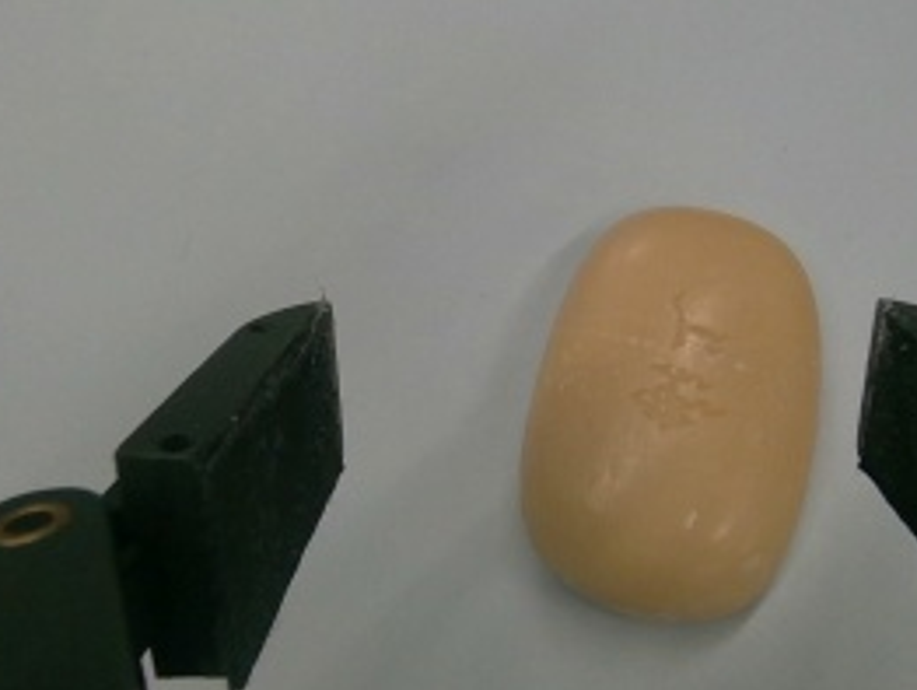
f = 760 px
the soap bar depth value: 14.7 cm
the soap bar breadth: 5.5 cm
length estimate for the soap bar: 8.6 cm
